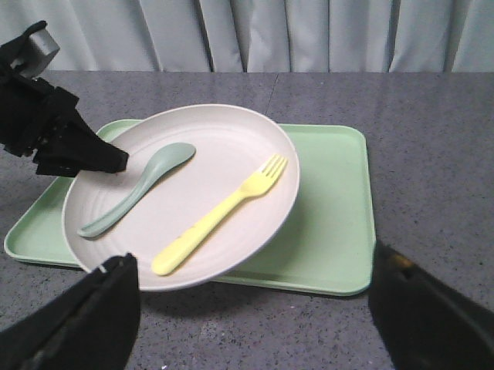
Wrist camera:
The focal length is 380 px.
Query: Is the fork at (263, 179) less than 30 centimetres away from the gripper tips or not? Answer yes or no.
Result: Yes
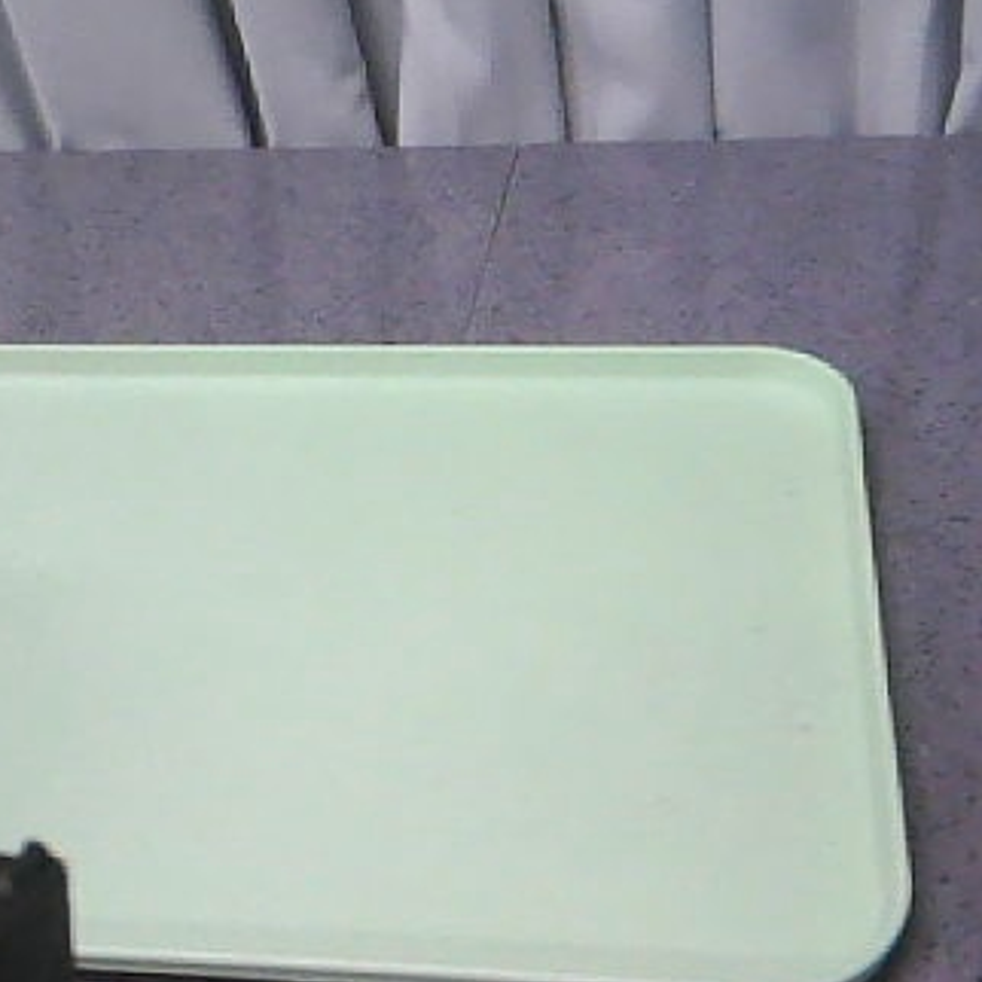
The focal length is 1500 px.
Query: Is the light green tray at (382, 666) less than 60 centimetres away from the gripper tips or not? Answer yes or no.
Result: Yes
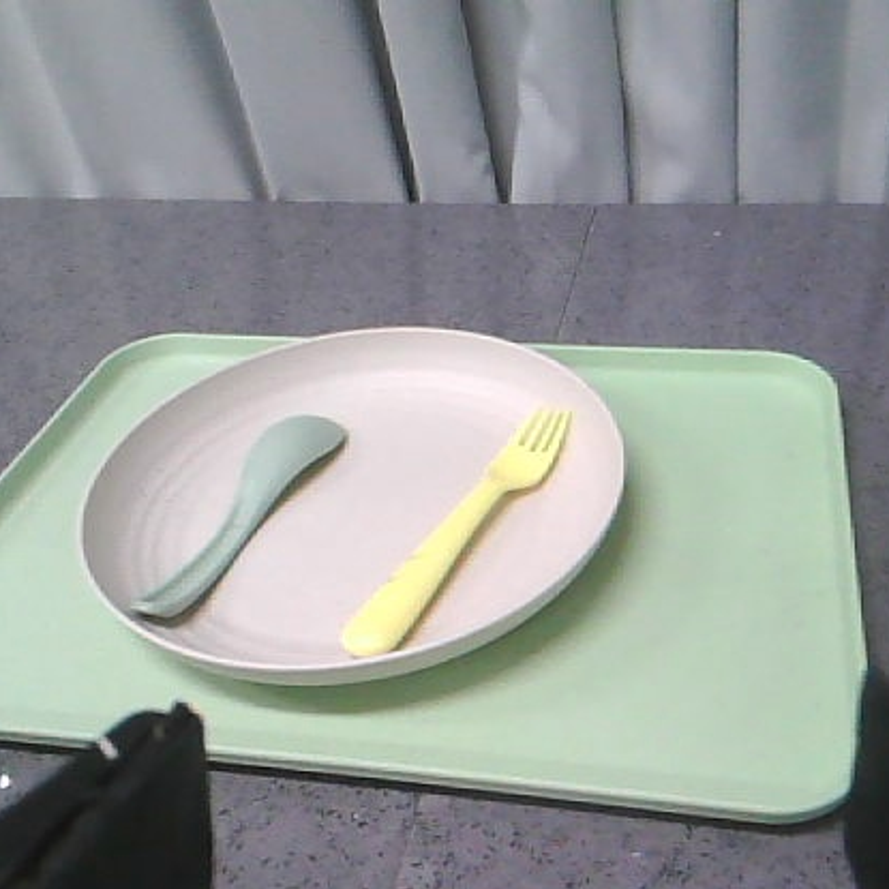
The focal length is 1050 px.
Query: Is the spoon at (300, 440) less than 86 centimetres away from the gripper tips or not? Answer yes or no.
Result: Yes
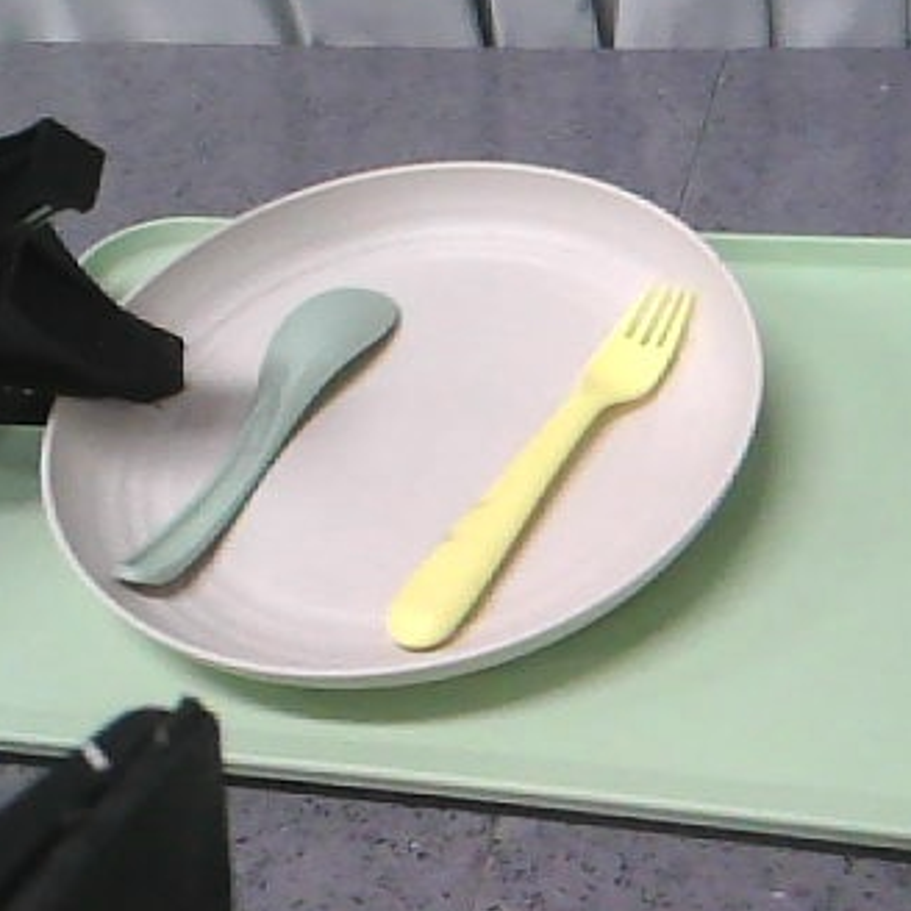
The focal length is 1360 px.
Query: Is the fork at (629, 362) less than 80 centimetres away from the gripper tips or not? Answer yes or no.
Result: Yes
